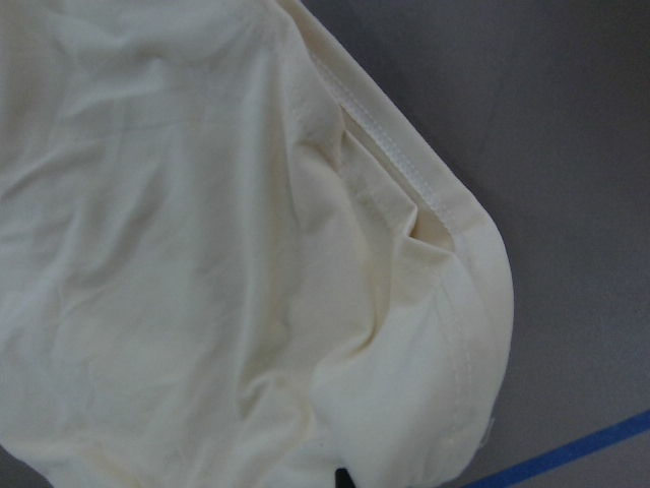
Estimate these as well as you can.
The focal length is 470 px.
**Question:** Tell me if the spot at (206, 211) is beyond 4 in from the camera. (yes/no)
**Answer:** Yes.

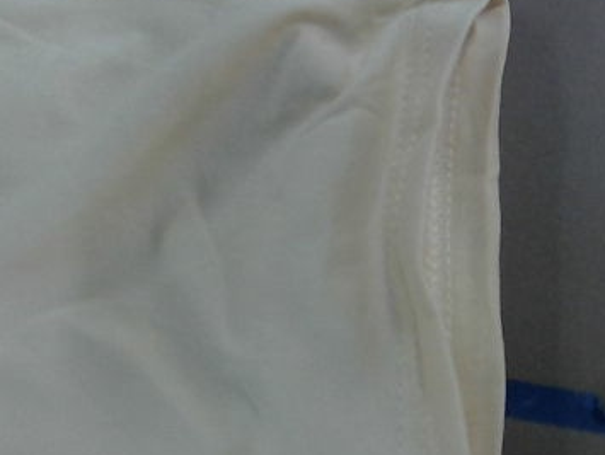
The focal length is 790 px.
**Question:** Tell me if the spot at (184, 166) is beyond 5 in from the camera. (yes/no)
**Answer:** Yes.

